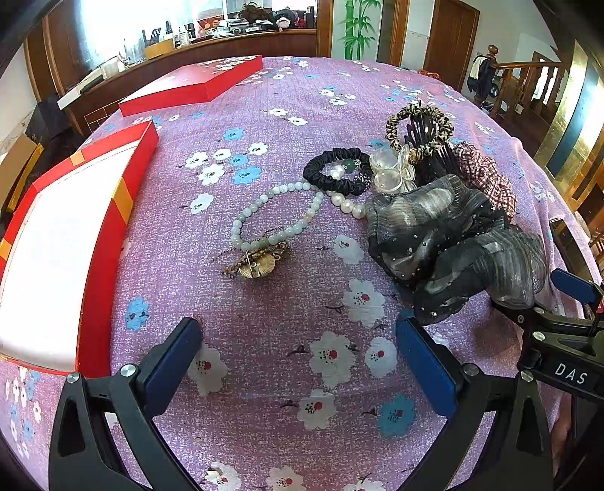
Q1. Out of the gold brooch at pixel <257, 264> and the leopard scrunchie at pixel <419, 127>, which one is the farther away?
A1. leopard scrunchie

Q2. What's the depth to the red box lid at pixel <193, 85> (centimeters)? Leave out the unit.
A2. 26.5

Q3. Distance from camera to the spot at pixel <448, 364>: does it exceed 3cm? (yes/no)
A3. Yes.

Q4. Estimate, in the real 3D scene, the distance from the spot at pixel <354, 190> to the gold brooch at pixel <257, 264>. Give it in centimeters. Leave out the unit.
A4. 8.3

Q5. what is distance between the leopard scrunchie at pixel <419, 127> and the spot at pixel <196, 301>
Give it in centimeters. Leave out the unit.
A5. 20.5

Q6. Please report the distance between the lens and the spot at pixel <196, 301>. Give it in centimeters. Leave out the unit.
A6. 12.0

